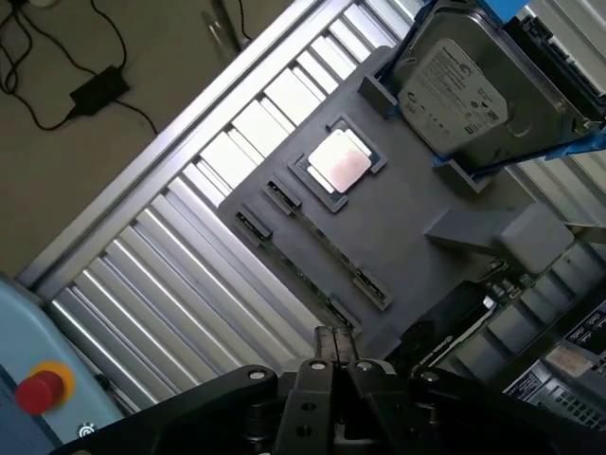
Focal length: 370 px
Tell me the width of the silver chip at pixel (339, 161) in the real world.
4.2 centimeters
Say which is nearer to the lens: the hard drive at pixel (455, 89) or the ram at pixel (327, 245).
the hard drive
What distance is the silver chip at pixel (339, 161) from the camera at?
30.9 centimeters
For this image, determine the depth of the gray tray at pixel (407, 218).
32.4 centimeters
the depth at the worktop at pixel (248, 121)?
32.9 centimeters
